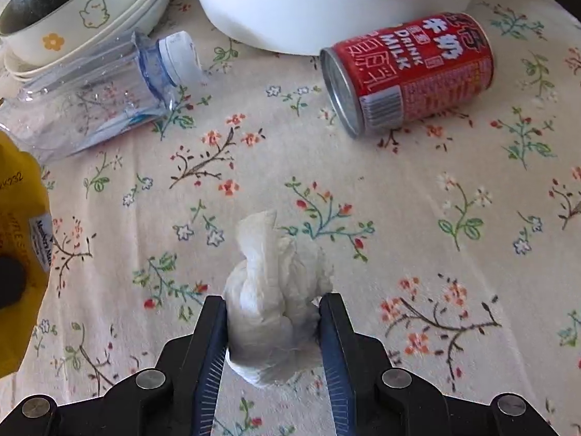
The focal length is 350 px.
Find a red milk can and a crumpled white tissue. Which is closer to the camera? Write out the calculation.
Red milk can: at (412, 70), depth ~ 16.3 cm
Crumpled white tissue: at (273, 283), depth ~ 10.1 cm
Depths: 10.1 < 16.3
Answer: crumpled white tissue
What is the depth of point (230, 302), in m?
0.103
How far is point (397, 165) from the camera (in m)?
0.193
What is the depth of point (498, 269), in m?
0.152
